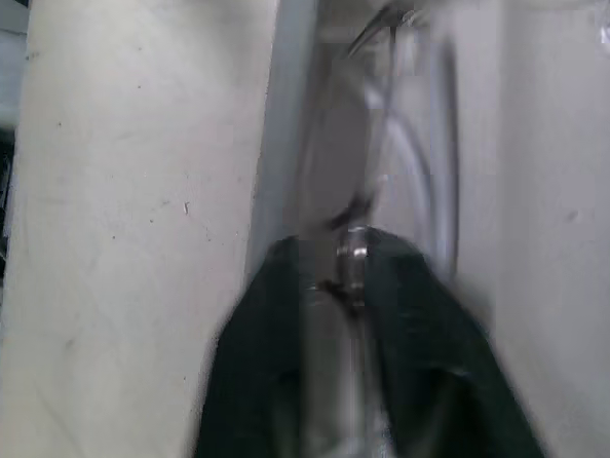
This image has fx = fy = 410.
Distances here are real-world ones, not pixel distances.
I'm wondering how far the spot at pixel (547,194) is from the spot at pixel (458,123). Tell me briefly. Straight line: 3 centimetres.
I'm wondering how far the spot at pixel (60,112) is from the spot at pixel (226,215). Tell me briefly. Straight line: 9 centimetres.
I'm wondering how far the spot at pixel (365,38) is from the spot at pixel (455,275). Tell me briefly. Straight line: 7 centimetres.
